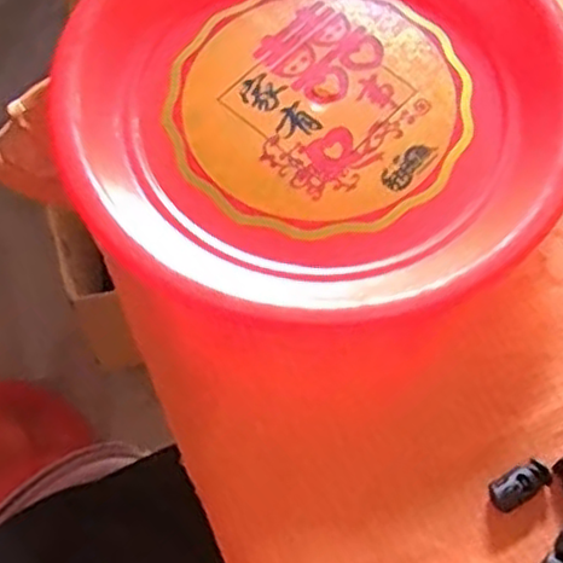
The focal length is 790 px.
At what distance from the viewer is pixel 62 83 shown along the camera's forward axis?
396 mm

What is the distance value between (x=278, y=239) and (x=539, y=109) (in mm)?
147

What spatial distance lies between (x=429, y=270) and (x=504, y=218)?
44mm

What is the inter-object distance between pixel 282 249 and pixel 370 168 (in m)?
0.062

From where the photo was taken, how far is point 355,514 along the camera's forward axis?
1.138ft

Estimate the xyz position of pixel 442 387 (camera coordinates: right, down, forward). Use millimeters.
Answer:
(74, 48, 363)

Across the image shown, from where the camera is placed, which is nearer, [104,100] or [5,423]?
[104,100]

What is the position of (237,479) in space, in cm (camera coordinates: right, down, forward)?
(-1.9, 8.8, 35.8)

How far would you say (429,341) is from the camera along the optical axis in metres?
0.367

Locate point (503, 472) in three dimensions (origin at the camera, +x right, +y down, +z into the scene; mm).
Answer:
(99, 85, 351)

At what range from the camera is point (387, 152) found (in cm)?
39.6

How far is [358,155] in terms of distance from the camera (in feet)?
1.299

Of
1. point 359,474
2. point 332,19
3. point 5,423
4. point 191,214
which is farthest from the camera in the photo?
point 5,423

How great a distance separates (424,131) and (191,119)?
120 mm

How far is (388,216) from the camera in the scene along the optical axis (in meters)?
0.384

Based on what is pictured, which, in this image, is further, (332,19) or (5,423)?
(5,423)

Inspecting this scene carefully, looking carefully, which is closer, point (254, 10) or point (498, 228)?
point (498, 228)

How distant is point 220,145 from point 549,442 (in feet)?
0.699

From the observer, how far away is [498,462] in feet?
1.159

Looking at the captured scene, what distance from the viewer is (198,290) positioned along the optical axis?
0.343 metres

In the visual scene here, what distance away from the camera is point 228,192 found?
1.290ft

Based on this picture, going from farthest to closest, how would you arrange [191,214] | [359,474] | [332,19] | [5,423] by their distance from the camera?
[5,423], [332,19], [191,214], [359,474]

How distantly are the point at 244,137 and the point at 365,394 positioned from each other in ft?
0.471
